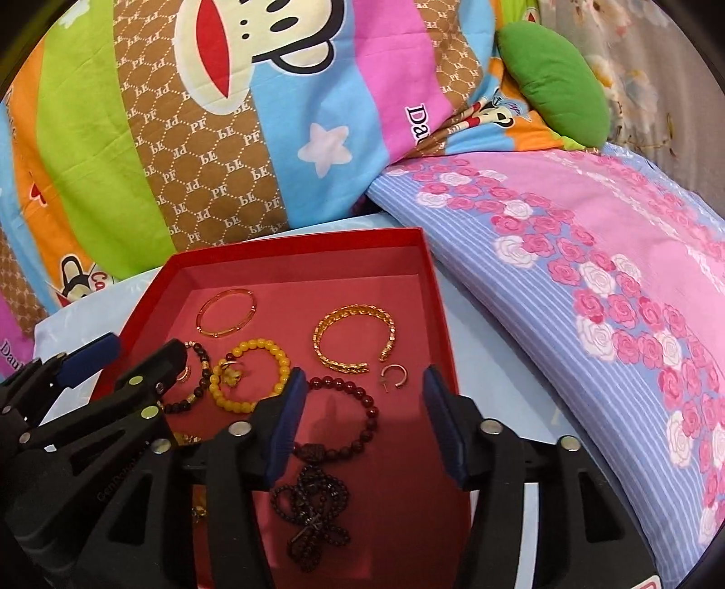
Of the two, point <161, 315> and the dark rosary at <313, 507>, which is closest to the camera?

dark rosary at <313, 507>

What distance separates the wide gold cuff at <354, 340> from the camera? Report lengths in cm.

19.9

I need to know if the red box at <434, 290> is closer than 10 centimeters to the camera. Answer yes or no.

No

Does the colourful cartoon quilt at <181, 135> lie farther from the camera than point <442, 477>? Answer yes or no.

Yes

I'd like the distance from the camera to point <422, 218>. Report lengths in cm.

24.0

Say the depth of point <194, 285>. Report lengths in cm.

25.4

